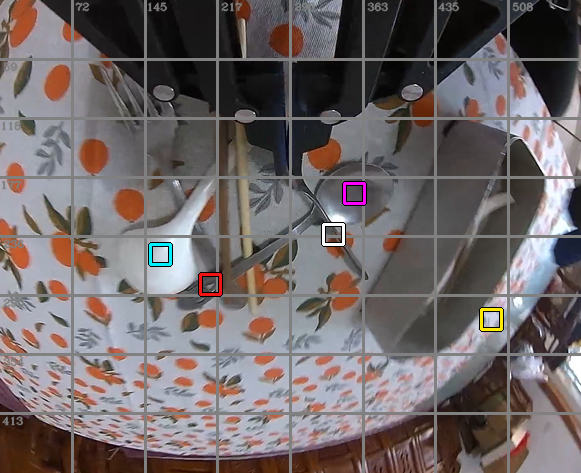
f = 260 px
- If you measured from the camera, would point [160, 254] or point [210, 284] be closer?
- Point [160, 254].
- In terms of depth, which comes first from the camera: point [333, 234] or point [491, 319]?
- Point [333, 234].
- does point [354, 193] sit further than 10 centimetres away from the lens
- Yes.
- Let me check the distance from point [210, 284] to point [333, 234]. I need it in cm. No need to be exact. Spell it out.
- Nine centimetres.
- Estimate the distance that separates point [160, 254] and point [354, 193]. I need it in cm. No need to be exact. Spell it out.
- Twelve centimetres.
